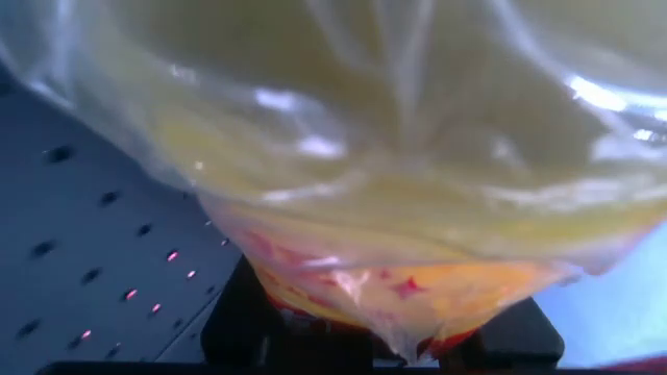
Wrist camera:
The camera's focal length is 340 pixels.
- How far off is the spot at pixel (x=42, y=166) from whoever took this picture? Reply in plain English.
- About 10.3 cm from the camera.
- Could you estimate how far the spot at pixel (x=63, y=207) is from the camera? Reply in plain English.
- That's 11.4 cm.
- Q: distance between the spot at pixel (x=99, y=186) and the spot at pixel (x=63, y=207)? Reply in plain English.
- About 1.2 cm apart.
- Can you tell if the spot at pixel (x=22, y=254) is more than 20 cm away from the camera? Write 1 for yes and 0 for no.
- 0
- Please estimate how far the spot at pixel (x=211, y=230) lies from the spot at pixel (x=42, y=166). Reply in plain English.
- I get 8.5 cm.
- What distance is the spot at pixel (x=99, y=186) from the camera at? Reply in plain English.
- The spot at pixel (x=99, y=186) sits about 12.1 cm away.
